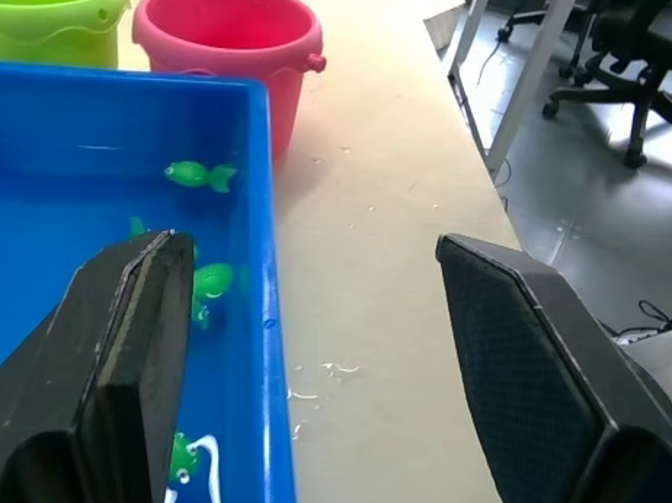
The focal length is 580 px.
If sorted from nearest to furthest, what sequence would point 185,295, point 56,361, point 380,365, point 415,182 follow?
point 56,361, point 185,295, point 380,365, point 415,182

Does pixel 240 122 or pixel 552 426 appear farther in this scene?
pixel 240 122

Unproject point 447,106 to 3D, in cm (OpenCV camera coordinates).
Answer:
(8.9, -11.6, 45.8)

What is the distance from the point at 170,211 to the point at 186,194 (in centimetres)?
1.6

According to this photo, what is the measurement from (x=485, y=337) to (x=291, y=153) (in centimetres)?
30.3

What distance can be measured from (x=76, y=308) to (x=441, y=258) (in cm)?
6.0

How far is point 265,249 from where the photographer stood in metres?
0.186

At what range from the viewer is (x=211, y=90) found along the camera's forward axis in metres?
0.271

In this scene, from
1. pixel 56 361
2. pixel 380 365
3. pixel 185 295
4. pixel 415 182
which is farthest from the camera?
pixel 415 182

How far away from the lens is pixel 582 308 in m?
0.070

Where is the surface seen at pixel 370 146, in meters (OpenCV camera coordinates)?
(0.023, -0.073, 0.394)

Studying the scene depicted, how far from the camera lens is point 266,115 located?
257 mm

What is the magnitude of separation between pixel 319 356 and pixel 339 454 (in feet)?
0.148

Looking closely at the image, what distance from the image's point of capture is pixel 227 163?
0.296 meters

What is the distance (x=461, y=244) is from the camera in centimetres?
9.1

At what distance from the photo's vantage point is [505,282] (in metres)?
0.075

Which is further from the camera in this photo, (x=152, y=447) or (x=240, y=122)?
(x=240, y=122)

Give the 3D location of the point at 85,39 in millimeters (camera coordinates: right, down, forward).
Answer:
(-133, -112, 287)

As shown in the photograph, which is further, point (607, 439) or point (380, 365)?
point (380, 365)

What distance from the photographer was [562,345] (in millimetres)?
65

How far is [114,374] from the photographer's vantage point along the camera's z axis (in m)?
0.057

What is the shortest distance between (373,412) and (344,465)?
0.091 ft

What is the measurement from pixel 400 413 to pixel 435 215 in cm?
14.9
